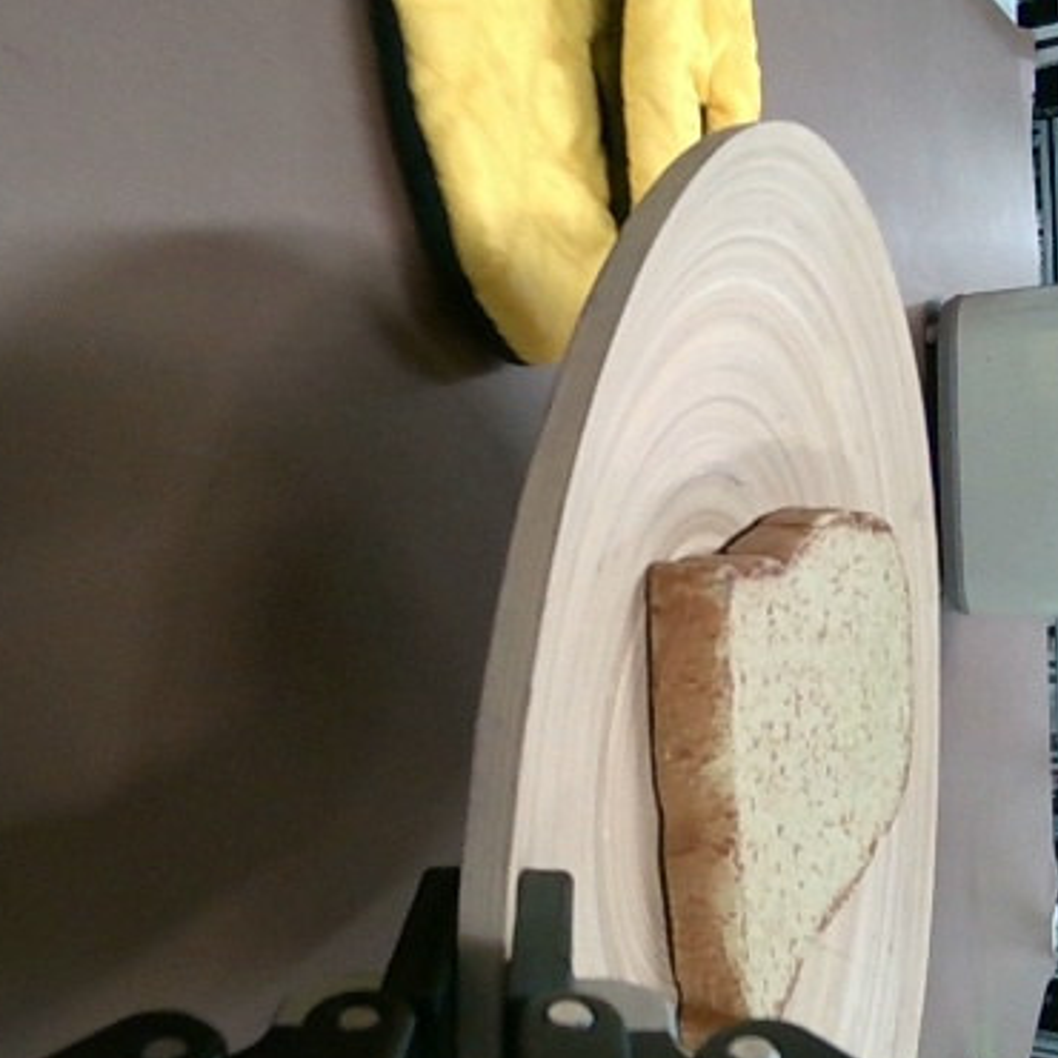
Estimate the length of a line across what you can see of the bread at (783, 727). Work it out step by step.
Actual span ≈ 11.3 cm
Opposite edges: (772, 516), (797, 970)
Span in pixels = √((797 − 772)² + (970 − 516)²) = 455 px
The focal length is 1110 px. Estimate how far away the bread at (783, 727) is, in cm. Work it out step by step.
Distance = focal length × actual span / span in pixels = 1110 × 11.3 / 455 = 27.6 cm
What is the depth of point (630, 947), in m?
0.231
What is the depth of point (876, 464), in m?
0.339
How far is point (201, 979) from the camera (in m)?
0.234
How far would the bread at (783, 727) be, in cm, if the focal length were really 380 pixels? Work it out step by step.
Distance = focal length × actual span / span in pixels = 380 × 11.3 / 455 = 9.4 cm
